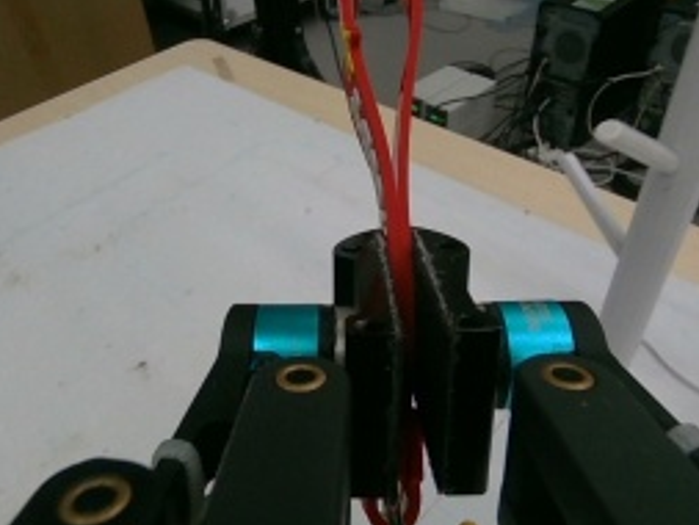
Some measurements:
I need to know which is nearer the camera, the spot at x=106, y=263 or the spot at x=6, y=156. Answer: the spot at x=106, y=263
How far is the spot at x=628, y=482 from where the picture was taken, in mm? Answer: about 55 millimetres
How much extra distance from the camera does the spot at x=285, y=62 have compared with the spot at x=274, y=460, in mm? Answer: about 1369 millimetres
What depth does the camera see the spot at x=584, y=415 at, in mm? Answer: about 63 millimetres
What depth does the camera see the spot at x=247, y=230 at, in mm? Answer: about 404 millimetres
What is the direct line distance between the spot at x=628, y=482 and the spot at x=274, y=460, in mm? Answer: about 32 millimetres
